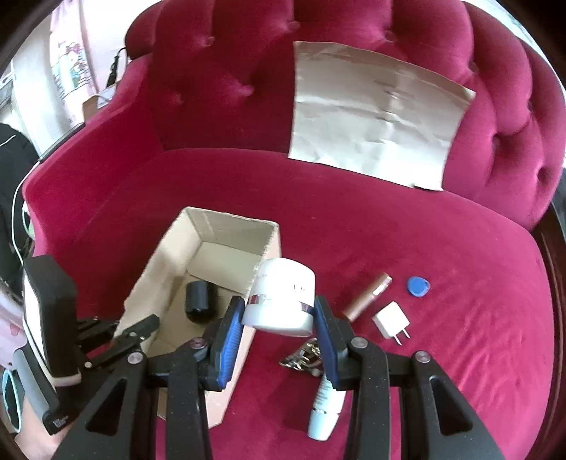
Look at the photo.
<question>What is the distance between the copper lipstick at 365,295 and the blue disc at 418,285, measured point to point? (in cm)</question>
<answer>around 8.0 cm</answer>
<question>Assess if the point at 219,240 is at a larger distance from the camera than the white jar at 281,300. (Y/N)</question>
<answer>Y</answer>
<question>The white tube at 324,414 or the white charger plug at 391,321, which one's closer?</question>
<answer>the white tube</answer>
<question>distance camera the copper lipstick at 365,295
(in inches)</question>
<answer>around 8.9 in</answer>
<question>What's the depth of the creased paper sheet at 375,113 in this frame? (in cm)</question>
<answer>around 30.5 cm</answer>
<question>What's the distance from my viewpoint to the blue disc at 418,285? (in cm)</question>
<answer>around 23.3 cm</answer>
